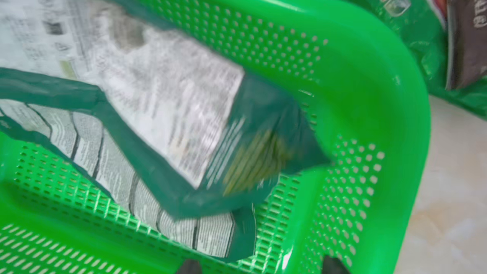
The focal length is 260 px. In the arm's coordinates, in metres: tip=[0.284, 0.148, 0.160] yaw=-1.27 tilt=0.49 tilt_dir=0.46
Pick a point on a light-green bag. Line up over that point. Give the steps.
Light-green bag: at (392, 2)
Going straight down, the gripper lands at: (277, 179)
Error right in the image ~ 0.094 m
Error up in the image ~ 0.141 m
Image right, in the arm's axes = (cos(yaw), sin(yaw)) = (cos(-1.27), sin(-1.27)) = (0.296, -0.955)
Image up, in the arm's axes = (-sin(yaw), cos(yaw)) = (0.955, 0.296)
Move = error right * image right + error up * image up = 0.094 * (0.296, -0.955) + 0.141 * (0.955, 0.296) = (0.162, -0.048) m
Goal = tip + move = (0.284, 0.148) + (0.162, -0.048) = (0.446, 0.100) m
Distance to move = sqrt(0.162**2 + (-0.048)**2) = 0.169 m
Lined up before moving (within 0.02 m)? 0.169 >= 0.02, so no
